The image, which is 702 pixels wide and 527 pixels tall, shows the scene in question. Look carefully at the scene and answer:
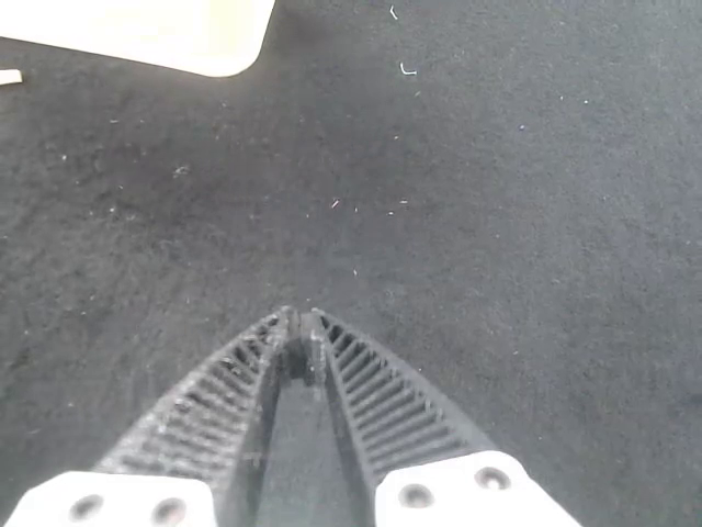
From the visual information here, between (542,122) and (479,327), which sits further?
(542,122)

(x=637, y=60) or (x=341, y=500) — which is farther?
(x=637, y=60)

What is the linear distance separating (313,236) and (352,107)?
0.062 metres

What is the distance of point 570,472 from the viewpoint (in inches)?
6.19

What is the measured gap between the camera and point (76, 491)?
7.5 cm

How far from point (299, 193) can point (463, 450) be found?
12.3 centimetres

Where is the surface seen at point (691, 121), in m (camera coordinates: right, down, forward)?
(0.150, -0.058, 0.216)

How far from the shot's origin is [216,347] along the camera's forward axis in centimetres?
16.5

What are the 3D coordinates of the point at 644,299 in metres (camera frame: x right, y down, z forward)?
(0.109, 0.016, 0.182)

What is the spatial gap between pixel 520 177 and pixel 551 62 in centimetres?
6.4

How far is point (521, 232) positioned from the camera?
0.621 feet

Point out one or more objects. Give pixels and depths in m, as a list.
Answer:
- black table [494,165]: 0.200 m

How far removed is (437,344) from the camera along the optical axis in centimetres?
17.0

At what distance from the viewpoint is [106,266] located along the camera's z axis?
0.173m

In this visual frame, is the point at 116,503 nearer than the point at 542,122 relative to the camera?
Yes

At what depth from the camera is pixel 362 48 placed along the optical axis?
0.219 meters

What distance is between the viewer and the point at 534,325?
17.5 centimetres

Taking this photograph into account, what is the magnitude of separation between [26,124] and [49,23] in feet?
0.155
